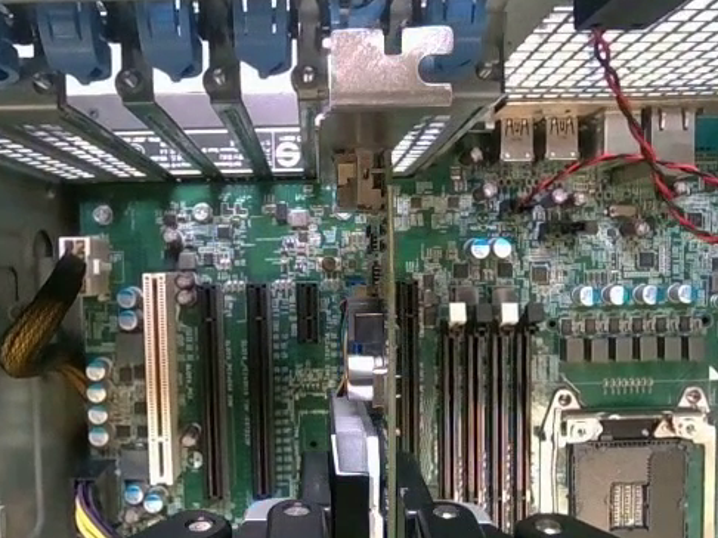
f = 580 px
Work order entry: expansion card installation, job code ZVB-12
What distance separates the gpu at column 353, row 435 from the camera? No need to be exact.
about 0.14 meters

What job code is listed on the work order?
The job code listed is ZVB-12.

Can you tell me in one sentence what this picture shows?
It shows a view from above into an open computer case, where a gripper is holding an expansion card edge-on over a green motherboard.

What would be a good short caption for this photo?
Gripper holding a card over a motherboard

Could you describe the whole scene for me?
The inside of a computer case is seen from above, with a green motherboard full of slots, capacitors and chips. A gripper at the bottom edge holds a card with a metal bracket upright over the board. Blue plastic clips line the top left, a twisted red and black cable runs down at the upper right, and a CPU socket sits at the lower right.

